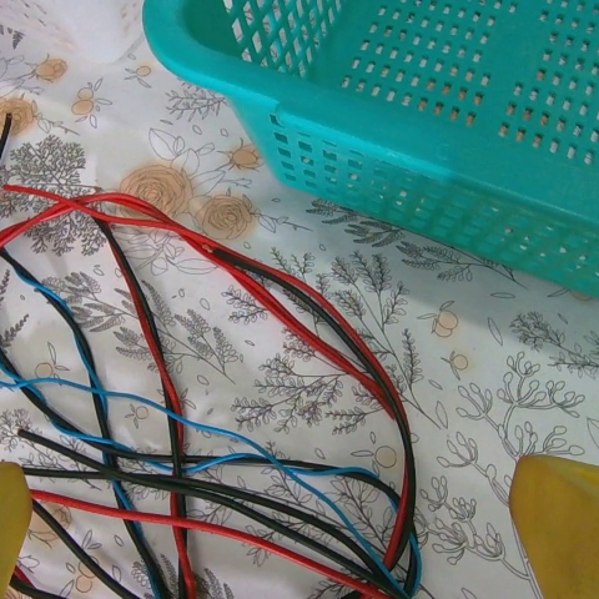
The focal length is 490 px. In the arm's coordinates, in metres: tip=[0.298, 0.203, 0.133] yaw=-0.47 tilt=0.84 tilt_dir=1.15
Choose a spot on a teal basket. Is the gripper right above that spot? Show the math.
Teal basket: at (489, 177)
Spot straight below the gripper: (283, 496)
Gap right in the image ≈ 0.061 m
Gap up in the image ≈ 0.078 m
Image right, in the arm's axes = (cos(yaw), sin(yaw)) = (cos(-0.47), sin(-0.47)) = (0.892, -0.453)
Image up, in the arm's axes = (-sin(yaw), cos(yaw)) = (0.453, 0.892)
Move = gap right · image right + gap up · image up = 0.061 · (0.892, -0.453) + 0.078 · (0.453, 0.892) = (0.090, 0.042) m
New position = tip + move = (0.298, 0.203) + (0.090, 0.042) = (0.388, 0.245) m
Distance to move = √(0.090² + 0.042²) = 0.099 m
Lined up (within 0.02 m)? 0.099 ≥ 0.02, so no
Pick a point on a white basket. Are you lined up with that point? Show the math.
White basket: at (99, 30)
Spot straight below the gripper: (283, 496)
Gap right in the image ≈ -0.090 m
Gap up in the image ≈ 0.229 m
Image right, in the arm's axes = (cos(yaw), sin(yaw)) = (cos(-0.47), sin(-0.47)) = (0.892, -0.453)
Image up, in the arm's axes = (-sin(yaw), cos(yaw)) = (0.453, 0.892)
Move = gap right · image right + gap up · image up = -0.090 · (0.892, -0.453) + 0.229 · (0.453, 0.892) = (0.023, 0.245) m
New position = tip + move = (0.298, 0.203) + (0.023, 0.245) = (0.321, 0.448) m
Distance to move = √(0.023² + 0.245²) = 0.246 m
Lined up (within 0.02 m)? 0.246 ≥ 0.02, so no
